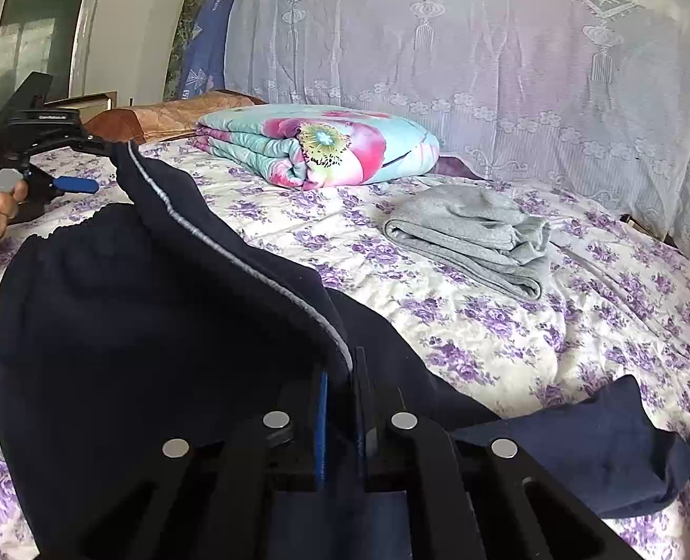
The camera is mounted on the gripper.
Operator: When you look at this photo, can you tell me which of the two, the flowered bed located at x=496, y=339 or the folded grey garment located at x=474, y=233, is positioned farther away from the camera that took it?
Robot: The folded grey garment.
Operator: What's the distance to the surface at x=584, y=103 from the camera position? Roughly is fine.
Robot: Around 47 cm.
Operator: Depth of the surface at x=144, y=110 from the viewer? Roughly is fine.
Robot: Around 63 cm.
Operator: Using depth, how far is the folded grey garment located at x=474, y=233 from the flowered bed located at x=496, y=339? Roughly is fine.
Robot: Around 16 cm.
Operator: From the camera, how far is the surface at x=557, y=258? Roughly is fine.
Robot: Around 48 cm.
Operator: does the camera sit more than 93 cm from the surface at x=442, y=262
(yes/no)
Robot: No.
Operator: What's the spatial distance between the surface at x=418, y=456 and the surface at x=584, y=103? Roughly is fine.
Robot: Around 75 cm.
